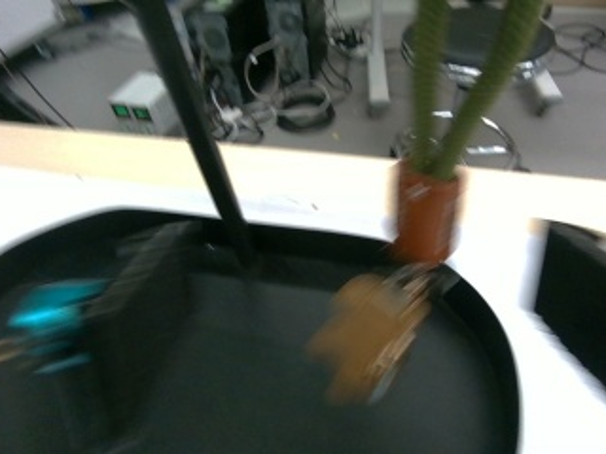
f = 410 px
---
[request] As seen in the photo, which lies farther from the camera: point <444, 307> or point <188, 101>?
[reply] point <444, 307>
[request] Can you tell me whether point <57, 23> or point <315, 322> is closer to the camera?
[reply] point <315, 322>
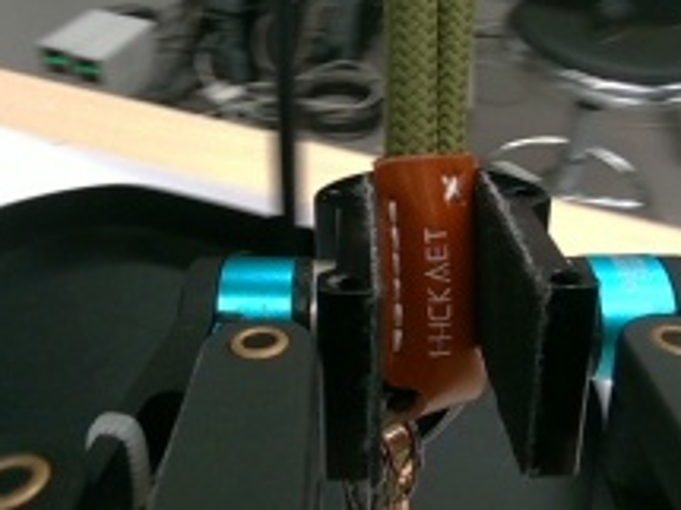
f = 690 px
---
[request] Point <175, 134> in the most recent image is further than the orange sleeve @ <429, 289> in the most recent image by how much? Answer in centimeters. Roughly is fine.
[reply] 36cm
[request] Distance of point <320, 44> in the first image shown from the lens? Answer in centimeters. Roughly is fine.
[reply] 189cm
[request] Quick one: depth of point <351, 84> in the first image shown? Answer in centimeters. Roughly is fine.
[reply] 184cm
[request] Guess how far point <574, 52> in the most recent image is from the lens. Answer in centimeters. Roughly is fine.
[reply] 100cm
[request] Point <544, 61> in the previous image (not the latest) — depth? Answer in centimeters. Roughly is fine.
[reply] 87cm
